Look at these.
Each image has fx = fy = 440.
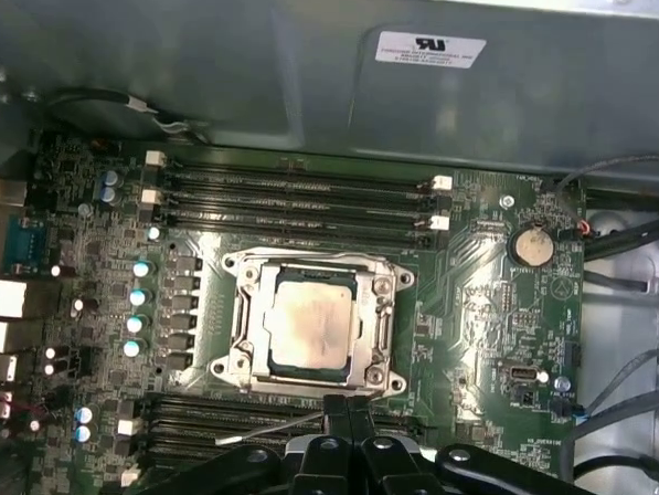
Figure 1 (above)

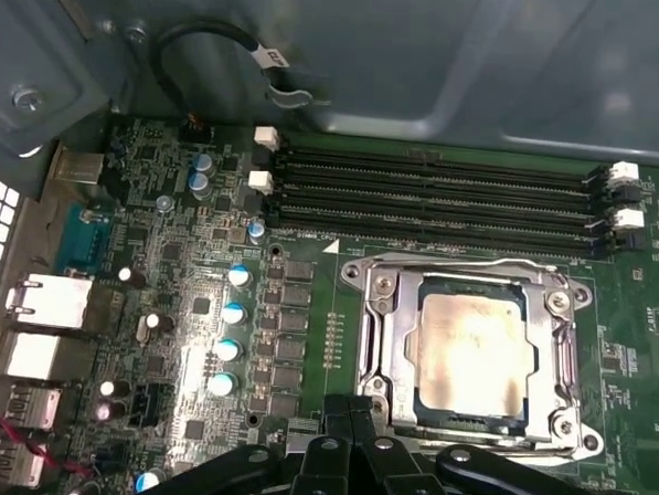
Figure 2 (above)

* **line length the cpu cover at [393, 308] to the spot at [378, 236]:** 3 centimetres
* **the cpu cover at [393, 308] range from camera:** 17 centimetres
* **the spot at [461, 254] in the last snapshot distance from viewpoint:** 18 centimetres
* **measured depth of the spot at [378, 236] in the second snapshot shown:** 18 centimetres
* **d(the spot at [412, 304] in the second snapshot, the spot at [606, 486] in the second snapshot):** 10 centimetres
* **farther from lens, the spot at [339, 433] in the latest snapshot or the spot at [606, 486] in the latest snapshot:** The spot at [606, 486] in the latest snapshot
